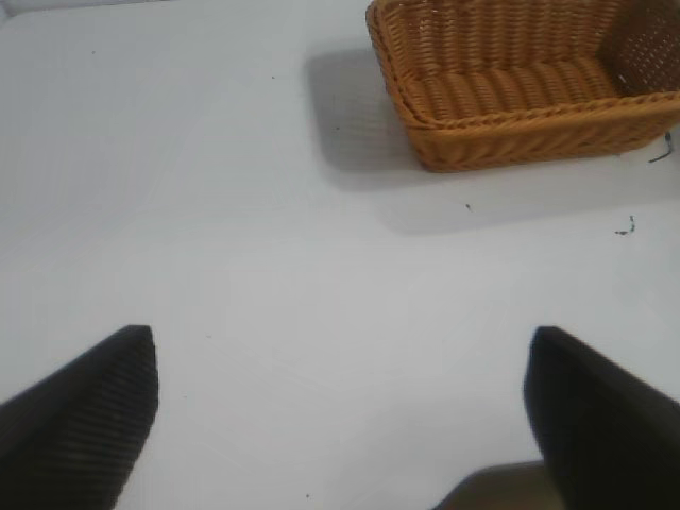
Estimate the camera's range to the spot at pixel x=173, y=479. Measure in centimeters. Return JSON. Answer: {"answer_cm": 31.3}
Distance from camera to the spot at pixel x=616, y=455: does it exceed 20 cm? Return JSON. Answer: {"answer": false}
How far is the spot at pixel x=275, y=480 from where the picture was taken in centimeters? Return JSON. Answer: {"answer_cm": 31.2}
